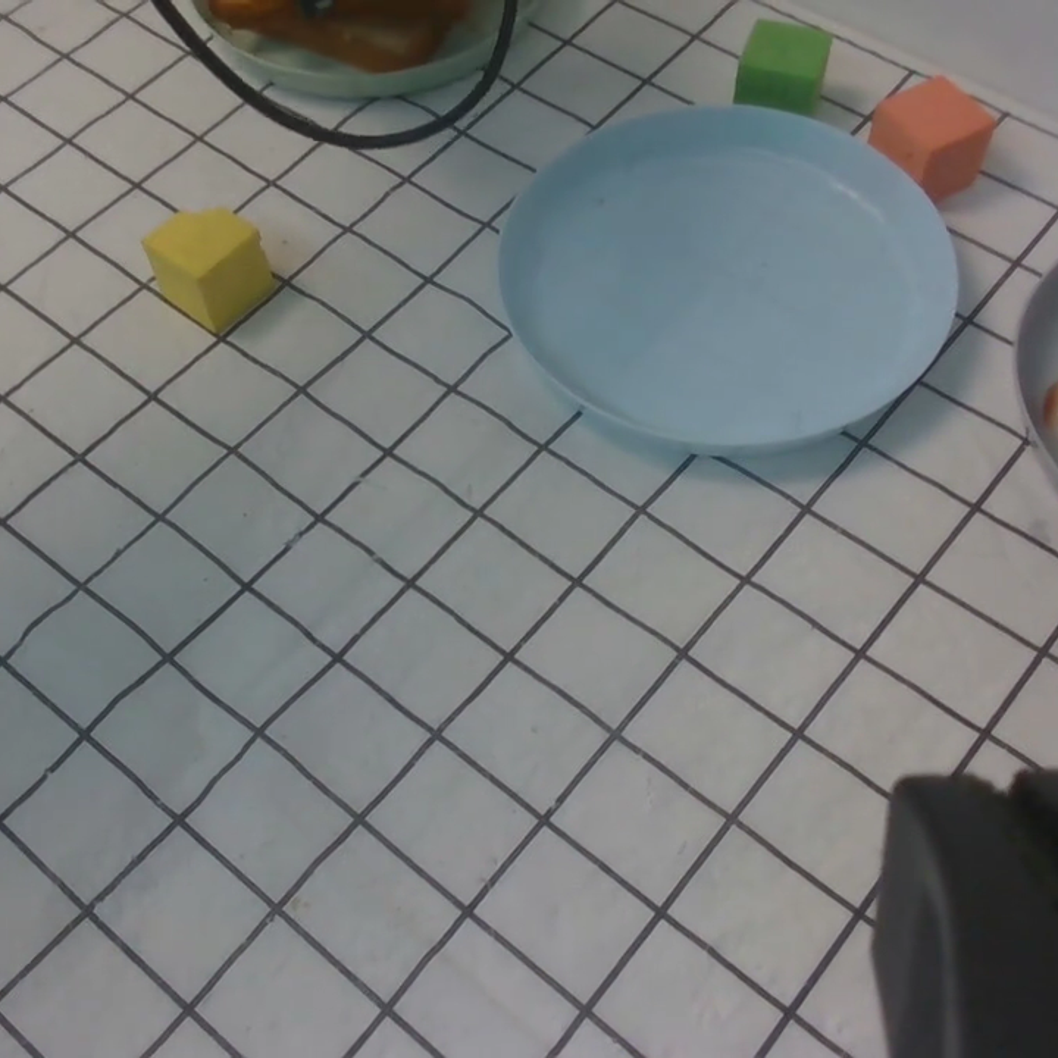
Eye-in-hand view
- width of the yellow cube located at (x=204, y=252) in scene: 48 millimeters
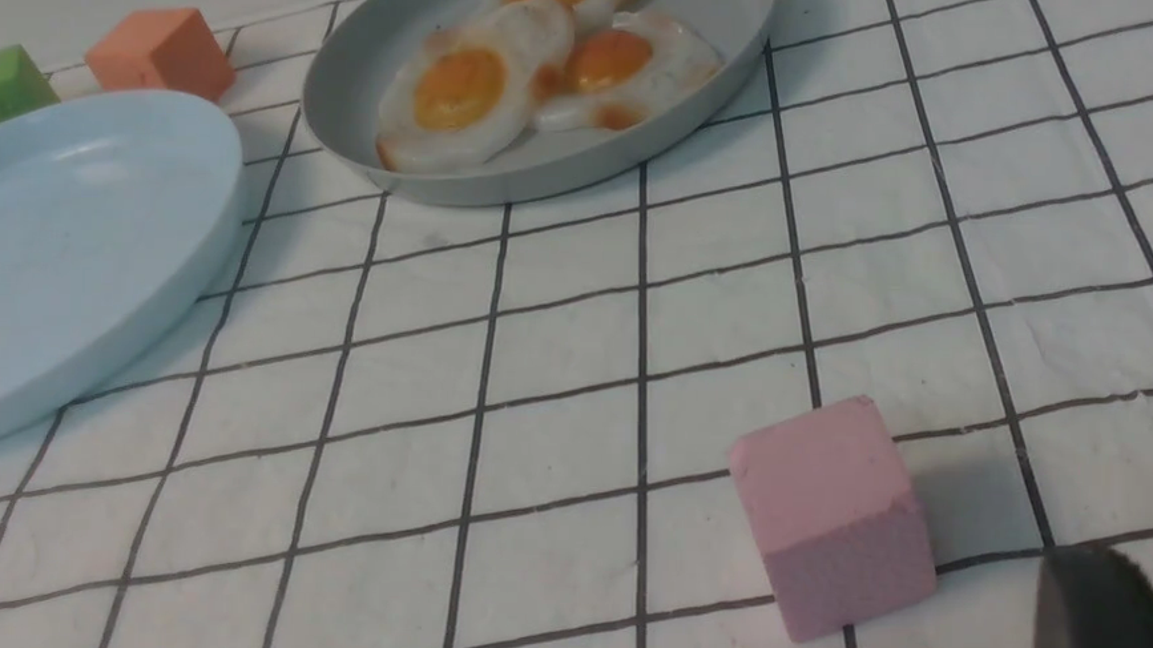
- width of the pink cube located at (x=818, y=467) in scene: 34 millimeters
